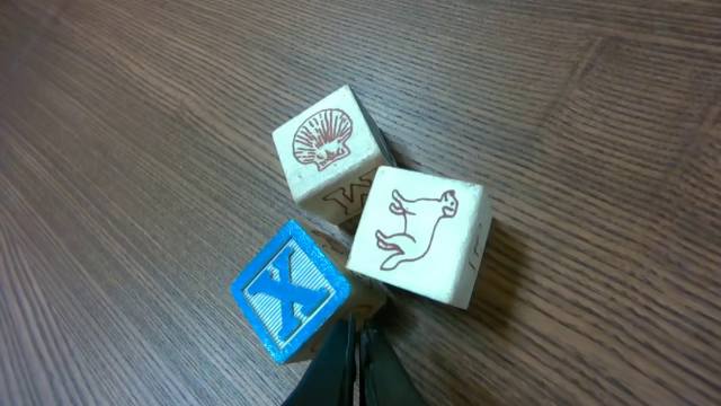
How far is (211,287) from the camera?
0.495 ft

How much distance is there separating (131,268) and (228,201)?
2.41 inches

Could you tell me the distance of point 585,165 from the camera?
0.359 feet

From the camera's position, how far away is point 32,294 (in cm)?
19.8

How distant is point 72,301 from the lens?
18.3cm

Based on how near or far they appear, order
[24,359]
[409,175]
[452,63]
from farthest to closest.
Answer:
[24,359]
[452,63]
[409,175]

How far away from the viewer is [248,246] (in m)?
0.149

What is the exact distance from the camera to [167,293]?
0.522ft

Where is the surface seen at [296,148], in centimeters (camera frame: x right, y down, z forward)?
(-1.9, -1.7, 11.5)

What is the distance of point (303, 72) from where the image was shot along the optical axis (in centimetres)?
16.6

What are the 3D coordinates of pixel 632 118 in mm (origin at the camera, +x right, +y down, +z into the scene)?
(82, -25, 108)

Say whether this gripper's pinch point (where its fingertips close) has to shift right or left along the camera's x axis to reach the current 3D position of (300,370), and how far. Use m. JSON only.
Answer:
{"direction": "left", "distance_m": 0.019}

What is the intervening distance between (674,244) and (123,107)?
0.262m

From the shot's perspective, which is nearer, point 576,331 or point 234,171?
point 576,331

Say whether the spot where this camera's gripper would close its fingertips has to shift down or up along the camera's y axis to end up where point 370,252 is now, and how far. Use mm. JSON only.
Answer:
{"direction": "up", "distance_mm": 22}

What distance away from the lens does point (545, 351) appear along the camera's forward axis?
0.327 ft

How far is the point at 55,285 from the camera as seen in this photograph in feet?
0.629

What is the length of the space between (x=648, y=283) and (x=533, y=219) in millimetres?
32

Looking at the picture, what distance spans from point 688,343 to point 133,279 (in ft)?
0.667

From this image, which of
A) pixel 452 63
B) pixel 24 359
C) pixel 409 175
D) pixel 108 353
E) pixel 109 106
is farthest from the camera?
pixel 109 106

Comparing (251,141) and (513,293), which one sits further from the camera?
(251,141)

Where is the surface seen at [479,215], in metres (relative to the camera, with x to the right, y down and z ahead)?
(0.031, 0.003, 0.091)

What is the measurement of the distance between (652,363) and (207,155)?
0.589ft

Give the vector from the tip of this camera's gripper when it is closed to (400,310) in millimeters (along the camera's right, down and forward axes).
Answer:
(14, 0, 23)

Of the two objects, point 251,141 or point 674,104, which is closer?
point 674,104

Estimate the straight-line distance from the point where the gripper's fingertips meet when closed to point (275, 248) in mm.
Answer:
34
